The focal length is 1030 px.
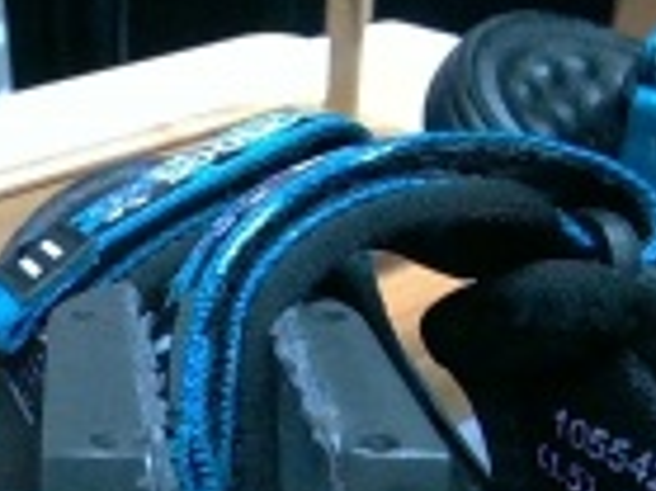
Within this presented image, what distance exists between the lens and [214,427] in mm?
95

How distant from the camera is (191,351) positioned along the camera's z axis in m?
0.099

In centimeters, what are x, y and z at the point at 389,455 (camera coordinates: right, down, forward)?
(0.4, 1.6, 7.8)

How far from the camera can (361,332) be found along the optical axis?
0.099 metres

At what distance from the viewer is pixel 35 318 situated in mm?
126

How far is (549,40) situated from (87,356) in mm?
149

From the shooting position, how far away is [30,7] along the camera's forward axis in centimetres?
235.2

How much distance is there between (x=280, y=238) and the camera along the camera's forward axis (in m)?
0.110

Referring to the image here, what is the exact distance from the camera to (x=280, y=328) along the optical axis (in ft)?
0.327

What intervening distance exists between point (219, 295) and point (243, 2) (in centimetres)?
175.8

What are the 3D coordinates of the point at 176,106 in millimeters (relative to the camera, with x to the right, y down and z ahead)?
(-79, -72, 529)

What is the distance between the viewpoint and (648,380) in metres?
0.095

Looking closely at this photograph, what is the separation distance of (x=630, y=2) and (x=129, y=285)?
0.297 meters

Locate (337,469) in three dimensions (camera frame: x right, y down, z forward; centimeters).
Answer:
(0.0, 1.7, 7.8)

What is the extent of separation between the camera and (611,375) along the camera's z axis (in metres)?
0.097

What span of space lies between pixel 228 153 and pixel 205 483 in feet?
0.242
